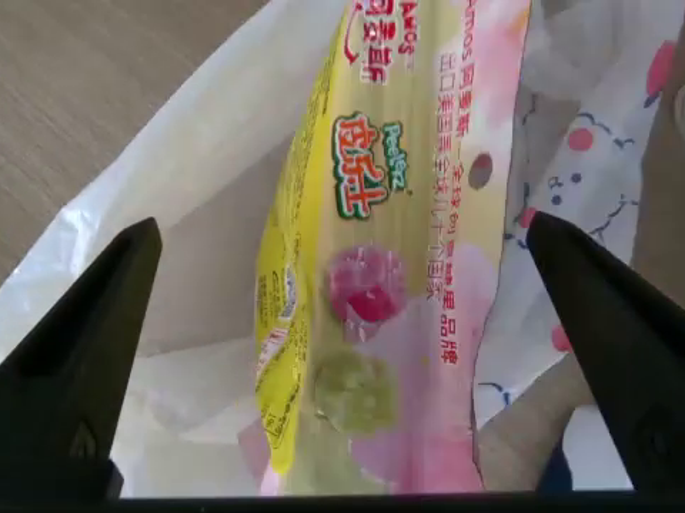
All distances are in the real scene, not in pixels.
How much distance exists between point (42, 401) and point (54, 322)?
17 mm

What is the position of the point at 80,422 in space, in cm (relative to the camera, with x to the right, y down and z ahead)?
(-4.3, 2.7, 7.2)

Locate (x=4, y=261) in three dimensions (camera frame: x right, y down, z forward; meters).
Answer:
(-0.191, 0.003, 0.246)

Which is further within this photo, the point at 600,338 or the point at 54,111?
the point at 54,111

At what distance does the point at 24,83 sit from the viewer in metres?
0.273

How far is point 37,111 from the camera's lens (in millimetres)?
269

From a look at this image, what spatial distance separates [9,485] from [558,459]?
0.257m

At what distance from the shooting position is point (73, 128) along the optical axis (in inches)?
10.59

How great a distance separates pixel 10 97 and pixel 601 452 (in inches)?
15.40

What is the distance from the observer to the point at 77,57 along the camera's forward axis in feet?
0.920

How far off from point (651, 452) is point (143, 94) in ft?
0.970

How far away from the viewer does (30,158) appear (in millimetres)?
262

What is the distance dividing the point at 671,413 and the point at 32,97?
0.336m

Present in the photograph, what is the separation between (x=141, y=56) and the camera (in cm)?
28.5

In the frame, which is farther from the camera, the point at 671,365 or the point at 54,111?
the point at 54,111

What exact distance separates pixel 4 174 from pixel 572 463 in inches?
13.86

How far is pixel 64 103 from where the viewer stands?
0.894 ft

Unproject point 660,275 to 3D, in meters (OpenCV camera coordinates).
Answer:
(0.184, 0.011, 0.285)

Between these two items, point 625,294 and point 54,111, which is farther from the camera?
point 54,111

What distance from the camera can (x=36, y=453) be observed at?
0.060 meters

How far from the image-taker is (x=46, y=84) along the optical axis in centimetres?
27.4
